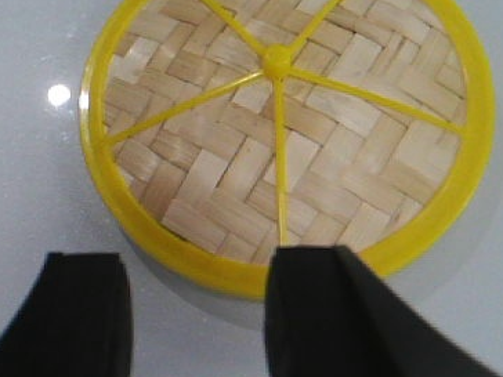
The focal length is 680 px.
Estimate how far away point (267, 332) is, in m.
0.105
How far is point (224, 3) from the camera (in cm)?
38.0
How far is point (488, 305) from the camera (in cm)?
32.7
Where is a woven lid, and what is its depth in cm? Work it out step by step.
Position in the image: (288, 89)
Edges: (84, 146), (486, 71)
Size in pixels = √((486 − 84)² + (146 − 71)²) = 409 px
Actual size ≈ 21.6 cm
Depth = focal length × actual size / size in pixels = 680 × 21.6 / 409 = 35.9 cm
